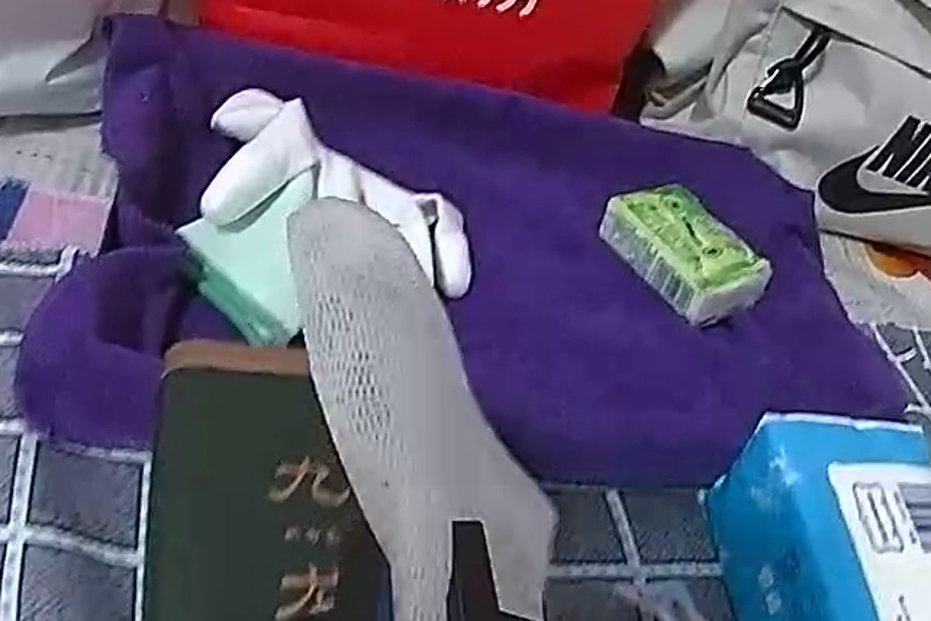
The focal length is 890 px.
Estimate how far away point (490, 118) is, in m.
0.44
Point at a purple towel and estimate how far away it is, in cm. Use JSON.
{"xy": [569, 317], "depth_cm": 39.0}
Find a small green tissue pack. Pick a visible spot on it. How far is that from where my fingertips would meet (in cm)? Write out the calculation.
Where the fingertips would meet: pixel (406, 554), depth ≈ 13.1 cm
Small green tissue pack: pixel (692, 258), depth ≈ 40.1 cm
Ahead = object depth - fingertip depth = 40.1 - 13.1 = 27.0 cm
Right of the fingertips ≈ 13.3 cm
Down from the fingertips ≈ -6.4 cm
Distance = sqrt(ahead^2 + right^2 + down^2) = sqrt(27.0^2 + 13.3^2 + (-6.4)^2) = 30.8 cm
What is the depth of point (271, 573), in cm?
20.7
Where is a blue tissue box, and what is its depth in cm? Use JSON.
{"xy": [873, 607], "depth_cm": 25.1}
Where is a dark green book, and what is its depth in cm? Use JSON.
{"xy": [264, 520], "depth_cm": 21.7}
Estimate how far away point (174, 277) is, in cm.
32.3
